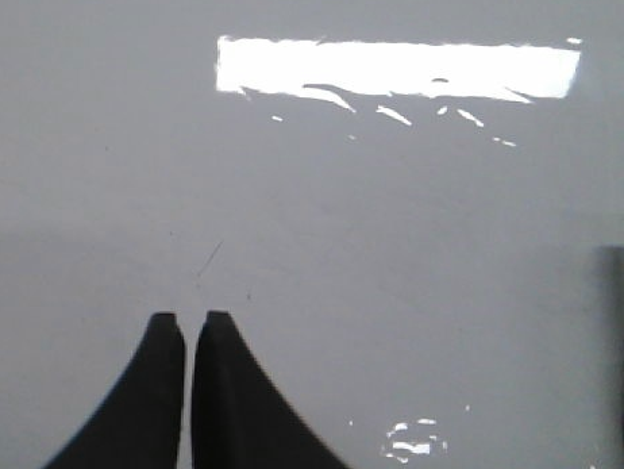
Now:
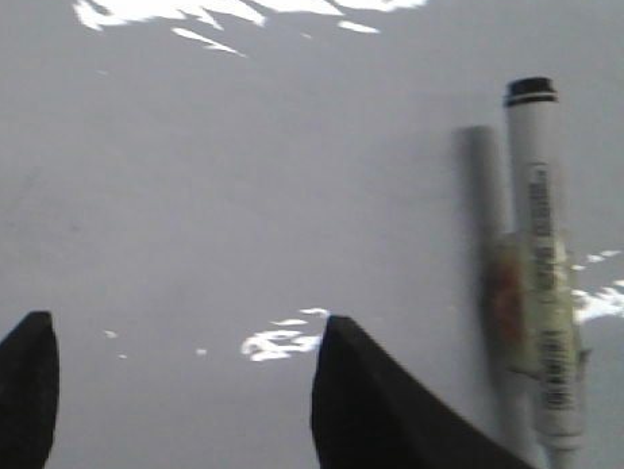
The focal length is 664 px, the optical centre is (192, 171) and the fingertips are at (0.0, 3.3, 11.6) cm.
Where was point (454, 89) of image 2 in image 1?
[596, 204]
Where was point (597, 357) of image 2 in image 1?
out of view
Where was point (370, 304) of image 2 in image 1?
[513, 408]
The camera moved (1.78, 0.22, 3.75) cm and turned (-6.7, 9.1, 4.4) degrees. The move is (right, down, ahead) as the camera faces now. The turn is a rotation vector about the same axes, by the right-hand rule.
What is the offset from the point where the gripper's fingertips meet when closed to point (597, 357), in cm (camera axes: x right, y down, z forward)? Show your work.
Same point in image 1: out of view, so can't triangulate
Depth by eye ~ 23.5 cm
Right of the camera ~ 14.2 cm
Down from the camera ~ 6.5 cm
From the fingertips = (right, down, depth) - fingertips = (14.2, 6.5, 23.5) - (0.0, 3.3, 11.6) = (14.2, 3.2, 11.9) cm
Would the fingertips close on that exact spot? no
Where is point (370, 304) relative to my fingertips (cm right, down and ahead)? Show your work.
Same point in image 1: (513, 408)
Lens distortion: small, but the shift is too small to rely on once the turn is undone
Depth by eye ~ 22.1 cm
Right of the camera = (x - centre x) * depth / focal length = (370 - 192) * 22.1 / 664 = 5.9 cm
Down from the camera = (y - centre y) * depth / focal length = (304 - 171) * 22.1 / 664 = 4.4 cm
From the fingertips = (right, down, depth) - fingertips = (5.9, 4.4, 22.1) - (0.0, 3.3, 11.6) = (5.9, 1.1, 10.5) cm
Would the fingertips close on that exact spot? no
